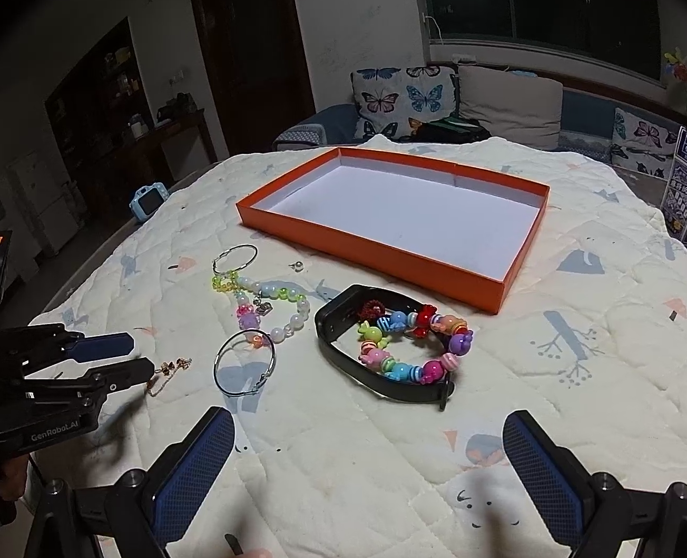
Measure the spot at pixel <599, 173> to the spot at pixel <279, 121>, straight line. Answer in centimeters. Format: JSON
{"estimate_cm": 236.6}

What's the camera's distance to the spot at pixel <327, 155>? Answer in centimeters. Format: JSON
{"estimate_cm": 44.4}

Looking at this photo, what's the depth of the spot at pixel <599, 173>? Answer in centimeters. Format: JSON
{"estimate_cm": 36.6}

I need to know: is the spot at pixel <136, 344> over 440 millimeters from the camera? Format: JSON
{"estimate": false}

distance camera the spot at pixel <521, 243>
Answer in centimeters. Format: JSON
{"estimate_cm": 26.2}

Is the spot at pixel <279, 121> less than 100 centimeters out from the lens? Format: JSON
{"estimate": false}

